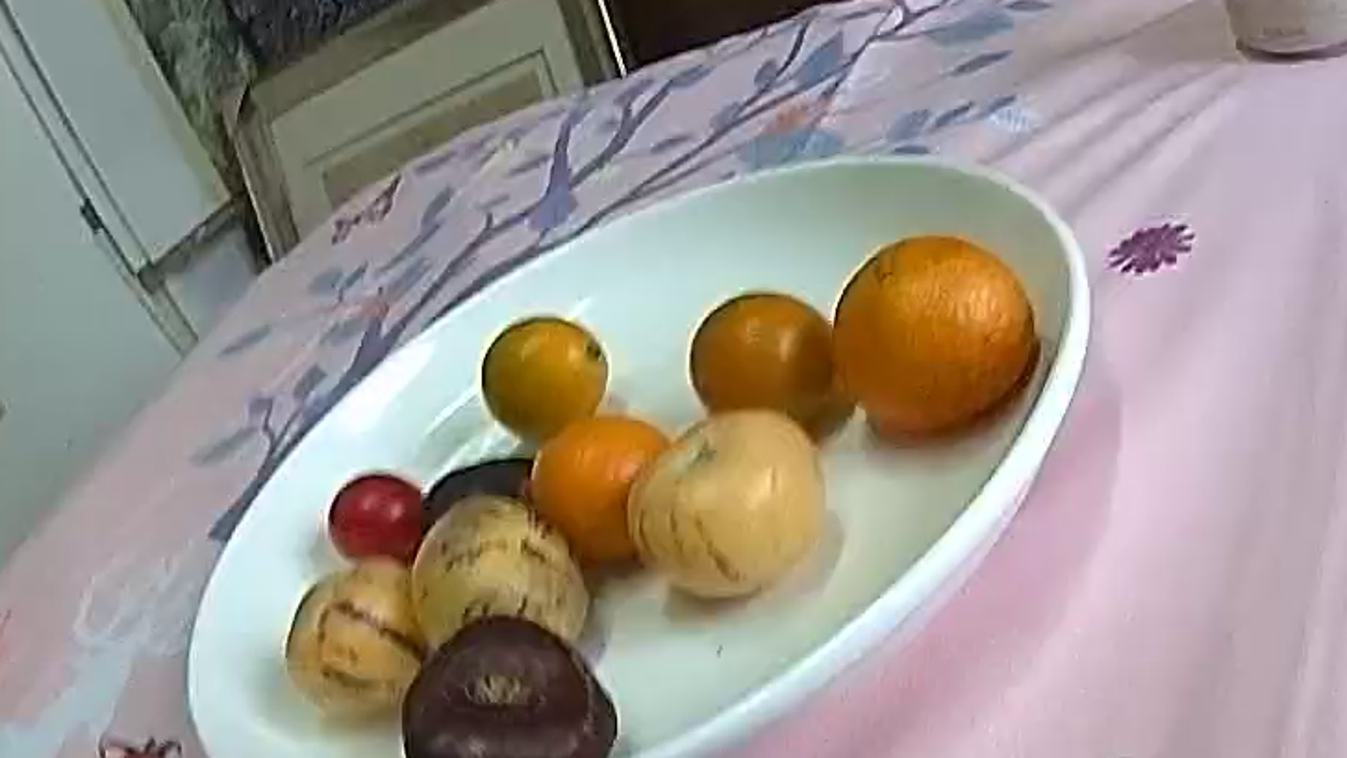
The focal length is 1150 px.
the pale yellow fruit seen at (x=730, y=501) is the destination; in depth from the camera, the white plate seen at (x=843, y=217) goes closer
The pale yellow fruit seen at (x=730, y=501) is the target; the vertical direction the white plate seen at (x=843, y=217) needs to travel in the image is down.
